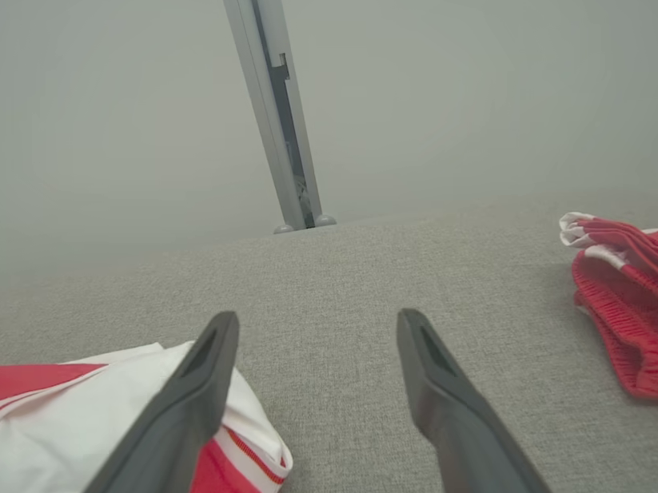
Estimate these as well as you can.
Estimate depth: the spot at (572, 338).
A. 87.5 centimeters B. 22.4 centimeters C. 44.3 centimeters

B

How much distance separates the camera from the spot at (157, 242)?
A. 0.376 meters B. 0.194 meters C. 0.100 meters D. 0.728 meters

D

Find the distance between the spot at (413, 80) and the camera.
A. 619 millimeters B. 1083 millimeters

A

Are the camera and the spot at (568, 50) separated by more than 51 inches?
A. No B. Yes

A

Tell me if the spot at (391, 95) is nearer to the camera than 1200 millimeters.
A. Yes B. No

A

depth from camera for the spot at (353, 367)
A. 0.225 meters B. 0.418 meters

A

